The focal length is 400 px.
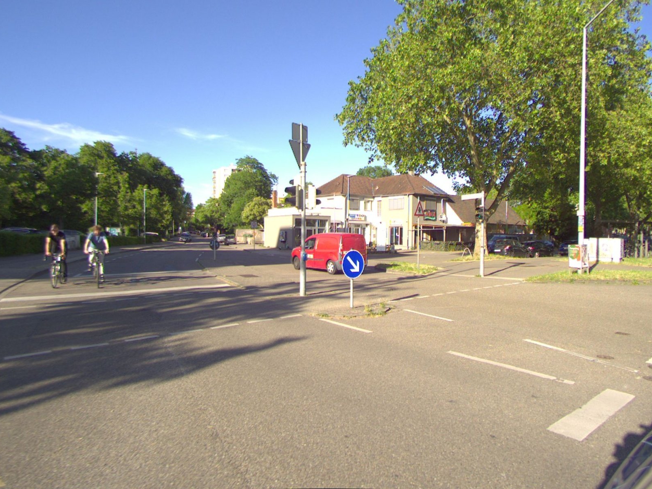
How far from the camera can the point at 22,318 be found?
7510 millimetres

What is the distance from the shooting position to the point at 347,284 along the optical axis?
43.0 feet

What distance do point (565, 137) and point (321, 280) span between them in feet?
52.0

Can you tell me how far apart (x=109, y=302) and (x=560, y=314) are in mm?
9705

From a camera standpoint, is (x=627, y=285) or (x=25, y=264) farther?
(x=25, y=264)

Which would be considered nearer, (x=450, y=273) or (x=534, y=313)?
(x=534, y=313)

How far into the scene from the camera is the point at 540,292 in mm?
11517

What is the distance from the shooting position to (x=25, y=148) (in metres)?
61.0

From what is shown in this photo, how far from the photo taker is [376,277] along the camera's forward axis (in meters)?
15.4

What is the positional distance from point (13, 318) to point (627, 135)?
26438 mm

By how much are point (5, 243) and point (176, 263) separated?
9462 millimetres

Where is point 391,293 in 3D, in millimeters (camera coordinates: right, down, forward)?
(1828, 1291, 11194)

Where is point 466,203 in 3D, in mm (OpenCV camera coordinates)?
(18752, -5276, 53719)

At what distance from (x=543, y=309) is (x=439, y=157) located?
845 inches

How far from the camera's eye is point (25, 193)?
183ft

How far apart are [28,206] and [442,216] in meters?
61.4

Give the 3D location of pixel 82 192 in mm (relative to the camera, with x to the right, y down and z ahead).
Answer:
(-18556, -3834, 30916)

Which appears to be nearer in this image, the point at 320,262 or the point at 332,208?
the point at 320,262

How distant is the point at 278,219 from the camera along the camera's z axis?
4629 cm

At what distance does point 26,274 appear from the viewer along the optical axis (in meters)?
13.8

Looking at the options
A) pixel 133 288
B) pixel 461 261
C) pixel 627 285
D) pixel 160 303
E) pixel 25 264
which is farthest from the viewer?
pixel 461 261

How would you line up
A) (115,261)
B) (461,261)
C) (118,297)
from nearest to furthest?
(118,297) → (115,261) → (461,261)

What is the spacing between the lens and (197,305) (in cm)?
917
